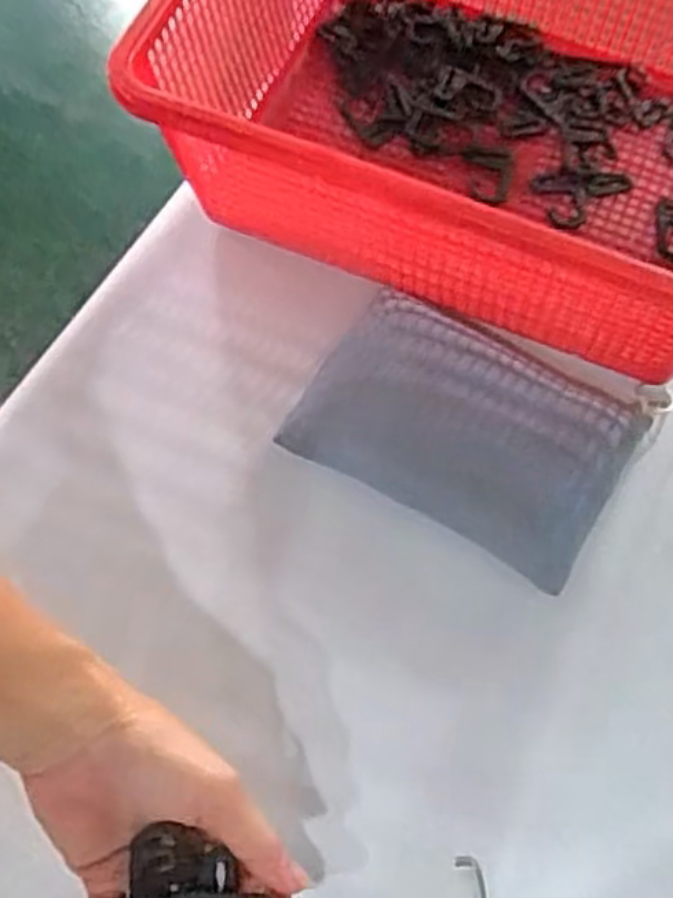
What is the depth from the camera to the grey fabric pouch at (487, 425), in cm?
47.9
